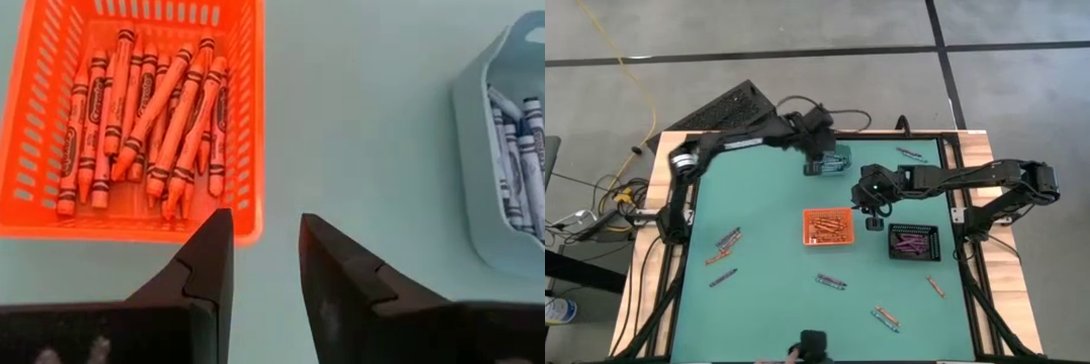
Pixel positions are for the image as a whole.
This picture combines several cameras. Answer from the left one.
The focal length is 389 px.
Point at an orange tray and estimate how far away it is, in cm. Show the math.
Location: (36, 103)
Endpoints: (8, 88), (264, 98)
Size in pixels = √((264 - 8)² + (98 - 88)²) = 256 px
True size ≈ 11.3 cm
Depth = focal length × true size / size in pixels = 389 × 11.3 / 256 = 17.2 cm
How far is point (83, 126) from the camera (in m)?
0.218
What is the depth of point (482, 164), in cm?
22.7
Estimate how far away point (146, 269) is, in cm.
21.1
